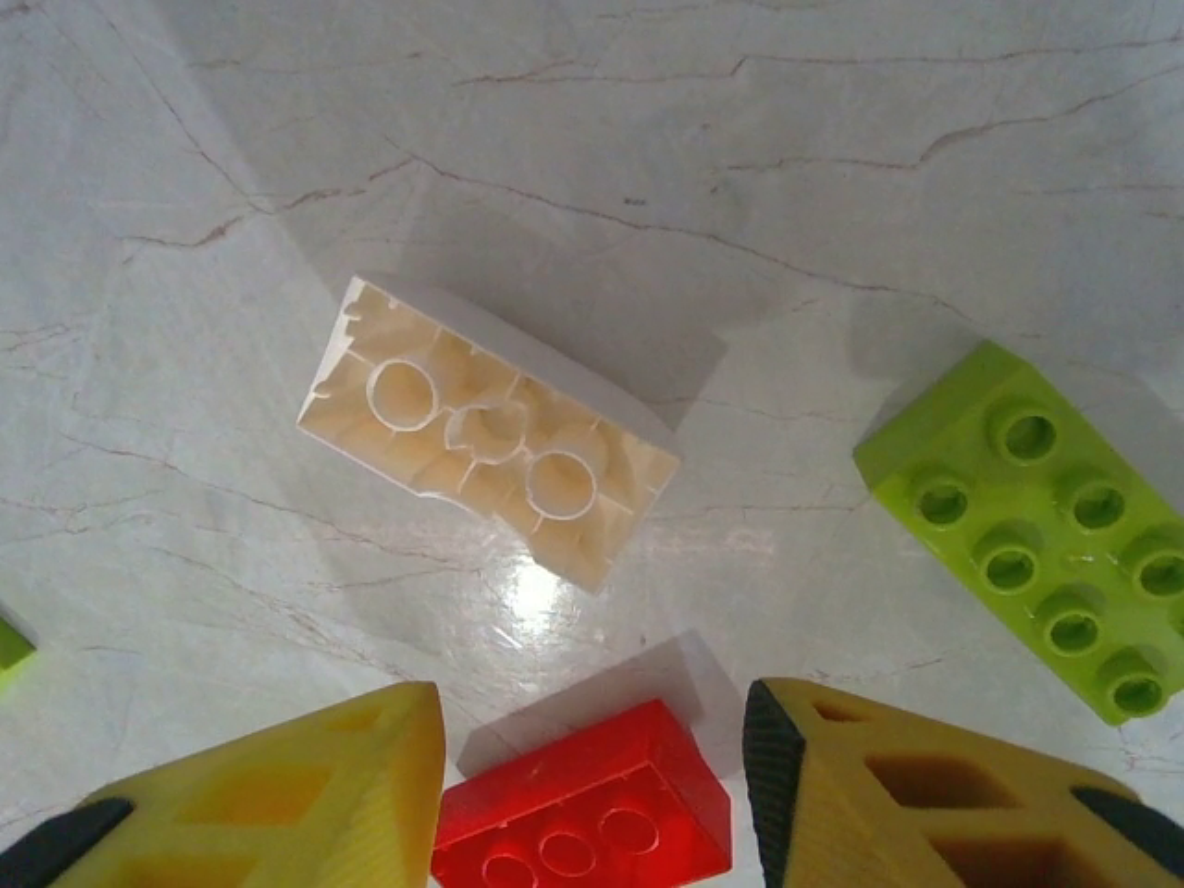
Cropping slivers off the image's upper edge, which object is lost sooner, the red lego @ x=583, y=824 or the cream lego @ x=491, y=454? Answer: the cream lego
After rotating the image 180 degrees, would the red lego @ x=583, y=824 be shown lower than the cream lego @ x=491, y=454? Answer: no
